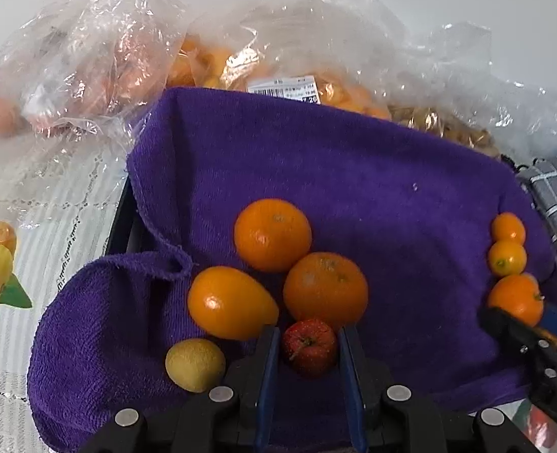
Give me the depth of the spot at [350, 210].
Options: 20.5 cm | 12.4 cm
20.5 cm

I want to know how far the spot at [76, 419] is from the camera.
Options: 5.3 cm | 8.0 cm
8.0 cm

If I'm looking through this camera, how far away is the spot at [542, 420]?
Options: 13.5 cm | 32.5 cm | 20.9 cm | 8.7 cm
13.5 cm

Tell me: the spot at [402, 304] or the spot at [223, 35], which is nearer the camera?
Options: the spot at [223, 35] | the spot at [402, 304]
the spot at [402, 304]

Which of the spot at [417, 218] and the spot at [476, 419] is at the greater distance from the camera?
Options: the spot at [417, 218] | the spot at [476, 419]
the spot at [417, 218]

